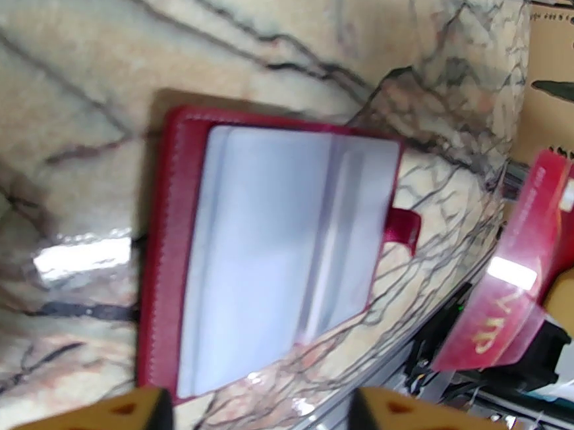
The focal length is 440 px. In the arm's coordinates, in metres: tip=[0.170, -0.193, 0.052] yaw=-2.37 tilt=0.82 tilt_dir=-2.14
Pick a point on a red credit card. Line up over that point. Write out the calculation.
Red credit card: at (560, 201)
Going straight down, the gripper lands at: (121, 310)
Gap right in the picture ≈ 0.099 m
Gap up in the picture ≈ 0.032 m
Picture right, in the arm's axes = (cos(yaw), sin(yaw)) = (cos(-2.37), sin(-2.37)) = (-0.717, -0.697)
Picture up, in the arm's axes = (-sin(yaw), cos(yaw)) = (0.697, -0.717)
Move = gap right × picture right + gap up × picture up = 0.099 × (-0.717, -0.697) + 0.032 × (0.697, -0.717) = (-0.049, -0.092) m
New position = tip + move = (0.170, -0.193) + (-0.049, -0.092) = (0.121, -0.285) m
Length of the move = √((-0.049)² + (-0.092)²) = 0.104 m
Lined up before the move (within 0.02 m)? 0.104 ≥ 0.02, so no
